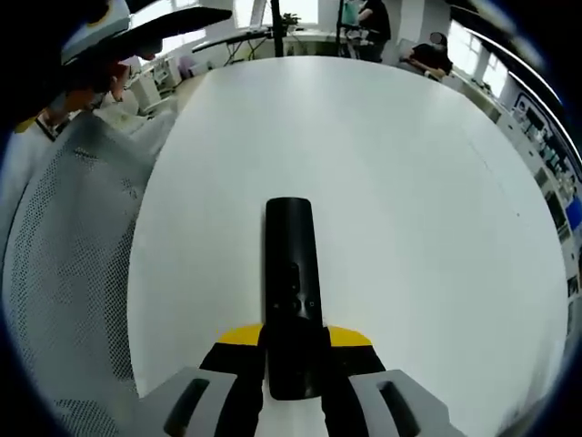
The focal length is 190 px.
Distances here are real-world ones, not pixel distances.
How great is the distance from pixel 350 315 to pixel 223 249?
4.52 inches

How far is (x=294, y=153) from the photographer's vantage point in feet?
0.660

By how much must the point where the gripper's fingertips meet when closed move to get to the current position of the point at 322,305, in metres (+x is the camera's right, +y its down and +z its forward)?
(0.011, -0.002, 0.005)

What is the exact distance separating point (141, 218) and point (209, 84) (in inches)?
15.95

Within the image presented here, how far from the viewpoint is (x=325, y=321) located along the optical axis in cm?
12.7

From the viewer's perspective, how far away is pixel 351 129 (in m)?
0.222

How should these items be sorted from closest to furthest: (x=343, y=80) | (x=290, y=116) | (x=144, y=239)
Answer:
1. (x=144, y=239)
2. (x=290, y=116)
3. (x=343, y=80)

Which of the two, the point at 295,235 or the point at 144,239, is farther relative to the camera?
the point at 144,239

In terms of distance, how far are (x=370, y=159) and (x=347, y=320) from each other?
17.1cm

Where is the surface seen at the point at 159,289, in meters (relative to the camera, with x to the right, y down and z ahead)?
(-0.121, 0.052, 0.138)

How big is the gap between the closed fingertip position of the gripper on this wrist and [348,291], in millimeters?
34

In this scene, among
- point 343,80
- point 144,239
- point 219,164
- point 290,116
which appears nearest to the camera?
point 144,239

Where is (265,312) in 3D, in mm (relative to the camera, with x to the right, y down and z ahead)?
(-17, 51, 115)

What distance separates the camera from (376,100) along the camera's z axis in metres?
0.273

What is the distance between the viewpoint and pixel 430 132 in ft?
0.769

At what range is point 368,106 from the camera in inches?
10.23

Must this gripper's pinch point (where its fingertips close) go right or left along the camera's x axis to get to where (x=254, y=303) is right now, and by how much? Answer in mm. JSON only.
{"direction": "left", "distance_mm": 40}

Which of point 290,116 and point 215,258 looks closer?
point 215,258

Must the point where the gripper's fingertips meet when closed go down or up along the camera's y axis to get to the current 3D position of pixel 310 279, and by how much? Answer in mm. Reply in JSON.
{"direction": "up", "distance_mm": 25}

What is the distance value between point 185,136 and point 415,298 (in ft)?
1.160

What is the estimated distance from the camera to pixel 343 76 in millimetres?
338

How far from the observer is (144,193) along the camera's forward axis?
0.190 metres

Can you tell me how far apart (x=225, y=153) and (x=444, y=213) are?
0.865 ft

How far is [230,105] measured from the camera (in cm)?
27.0

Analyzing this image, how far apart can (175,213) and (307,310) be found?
6.26 inches

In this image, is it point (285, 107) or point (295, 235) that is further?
point (285, 107)

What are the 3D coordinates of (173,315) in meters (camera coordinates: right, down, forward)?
(-0.101, 0.070, 0.128)
